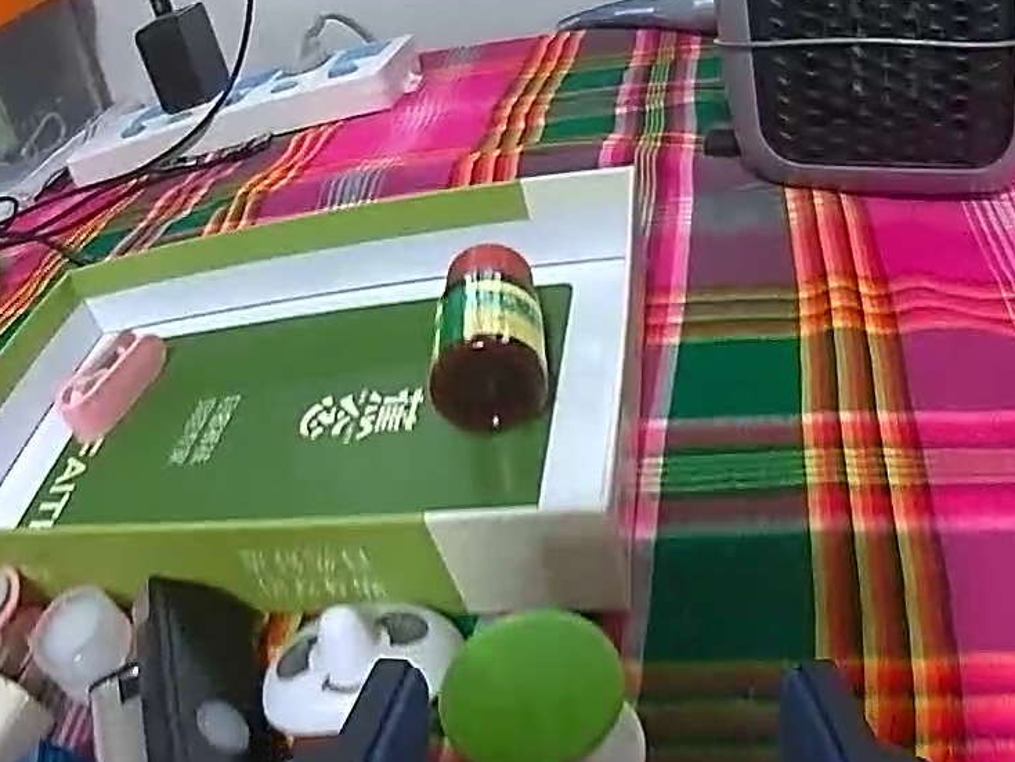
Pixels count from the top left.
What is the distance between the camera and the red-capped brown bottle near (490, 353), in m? 0.217 meters
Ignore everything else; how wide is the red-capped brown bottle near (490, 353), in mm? 29 millimeters
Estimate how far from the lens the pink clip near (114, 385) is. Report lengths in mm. 270 millimeters
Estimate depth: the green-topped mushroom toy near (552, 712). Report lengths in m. 0.139 meters
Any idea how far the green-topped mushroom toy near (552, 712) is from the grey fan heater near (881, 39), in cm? 23.6 centimeters
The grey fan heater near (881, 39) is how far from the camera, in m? 0.246 meters
